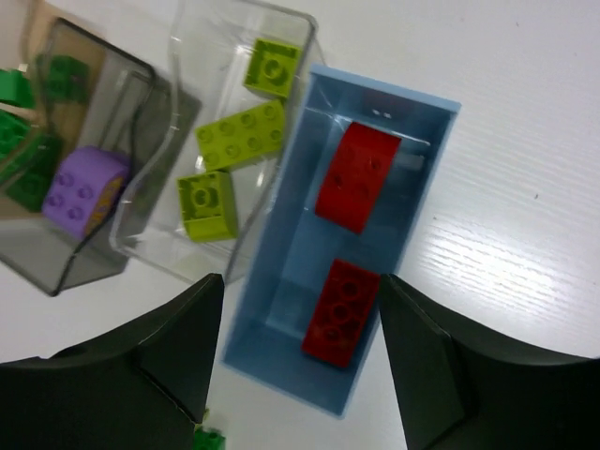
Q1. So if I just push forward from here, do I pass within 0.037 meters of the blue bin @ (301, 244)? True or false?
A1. false

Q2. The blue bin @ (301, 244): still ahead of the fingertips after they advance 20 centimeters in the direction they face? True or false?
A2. false

